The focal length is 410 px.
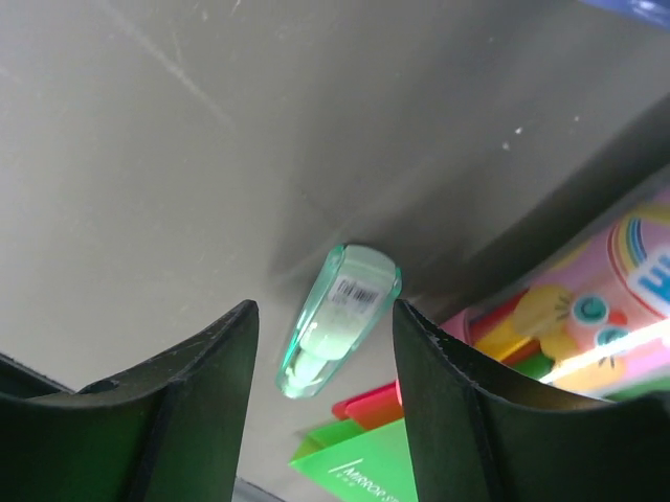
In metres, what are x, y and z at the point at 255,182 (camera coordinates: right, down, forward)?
(-0.026, -0.023, 0.133)

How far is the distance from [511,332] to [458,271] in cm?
3.0

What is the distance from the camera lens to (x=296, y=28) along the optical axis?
106mm

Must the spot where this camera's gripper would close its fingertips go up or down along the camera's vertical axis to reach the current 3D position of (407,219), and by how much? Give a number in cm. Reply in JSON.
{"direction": "up", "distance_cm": 3.2}

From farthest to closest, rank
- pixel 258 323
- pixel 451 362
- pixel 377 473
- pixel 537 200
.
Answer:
pixel 377 473
pixel 258 323
pixel 537 200
pixel 451 362

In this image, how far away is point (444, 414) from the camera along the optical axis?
0.283ft

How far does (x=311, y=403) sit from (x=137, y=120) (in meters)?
0.148

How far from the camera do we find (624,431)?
3.9cm

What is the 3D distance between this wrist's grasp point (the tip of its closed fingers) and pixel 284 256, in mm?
24

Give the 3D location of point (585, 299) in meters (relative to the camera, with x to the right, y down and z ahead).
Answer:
(0.068, 0.012, 0.110)

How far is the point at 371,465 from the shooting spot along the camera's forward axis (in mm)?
209

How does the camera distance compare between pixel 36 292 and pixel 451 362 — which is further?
pixel 36 292

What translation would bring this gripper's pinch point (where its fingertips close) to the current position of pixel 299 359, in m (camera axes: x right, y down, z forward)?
(-0.010, 0.022, 0.017)

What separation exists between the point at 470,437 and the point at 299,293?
9.9 centimetres

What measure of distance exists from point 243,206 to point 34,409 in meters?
0.104

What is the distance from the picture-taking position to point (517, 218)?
132 mm

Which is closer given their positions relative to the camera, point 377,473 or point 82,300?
point 82,300

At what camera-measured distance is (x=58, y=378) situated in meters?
0.214

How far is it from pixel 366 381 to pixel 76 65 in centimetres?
16.1

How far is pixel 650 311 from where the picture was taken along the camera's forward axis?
10.0 centimetres

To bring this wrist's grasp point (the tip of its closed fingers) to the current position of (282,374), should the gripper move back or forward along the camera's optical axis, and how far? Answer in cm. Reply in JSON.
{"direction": "forward", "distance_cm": 3.0}

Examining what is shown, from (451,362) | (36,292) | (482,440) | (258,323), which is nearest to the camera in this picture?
(482,440)

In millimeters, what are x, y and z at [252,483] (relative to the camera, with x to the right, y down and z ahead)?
(-54, 150, 265)

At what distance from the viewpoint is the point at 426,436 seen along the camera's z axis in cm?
10.1

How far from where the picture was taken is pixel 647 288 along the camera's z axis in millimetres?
100

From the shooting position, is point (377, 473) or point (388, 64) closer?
point (388, 64)

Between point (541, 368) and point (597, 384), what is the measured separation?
0.58 inches
